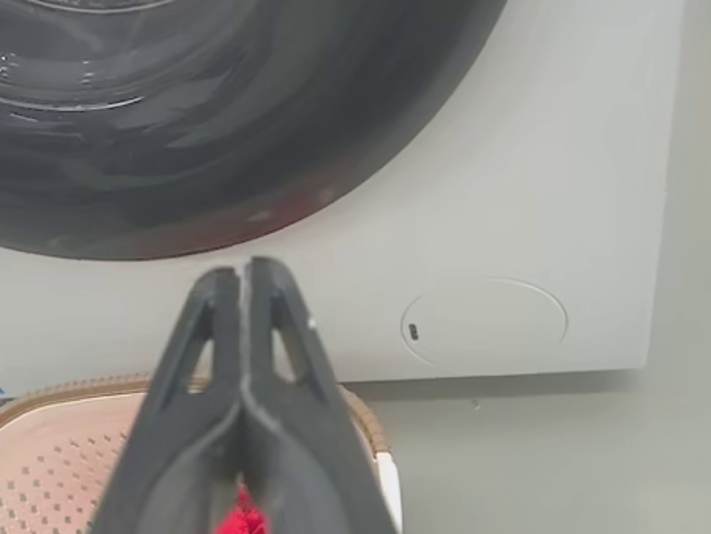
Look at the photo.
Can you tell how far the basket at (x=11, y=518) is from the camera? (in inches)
About 16.4 inches from the camera.

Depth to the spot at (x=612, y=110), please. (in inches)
Roughly 17.2 inches.

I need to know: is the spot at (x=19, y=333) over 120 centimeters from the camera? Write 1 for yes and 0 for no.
0

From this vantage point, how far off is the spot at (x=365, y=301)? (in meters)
Close to 0.580 meters.

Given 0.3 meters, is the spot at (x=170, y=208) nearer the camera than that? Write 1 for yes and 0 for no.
0

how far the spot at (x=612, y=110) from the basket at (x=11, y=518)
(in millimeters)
About 395 millimeters, straight-line.

